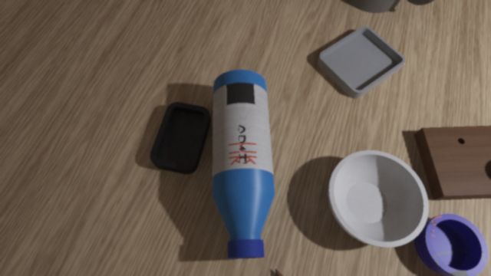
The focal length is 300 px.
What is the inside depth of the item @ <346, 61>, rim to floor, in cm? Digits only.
1.0
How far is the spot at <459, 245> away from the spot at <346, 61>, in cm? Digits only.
22.0
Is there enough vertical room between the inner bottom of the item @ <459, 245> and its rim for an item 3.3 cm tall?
no
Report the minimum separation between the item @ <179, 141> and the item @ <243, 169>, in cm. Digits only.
0.8
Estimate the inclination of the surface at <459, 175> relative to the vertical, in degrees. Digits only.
90
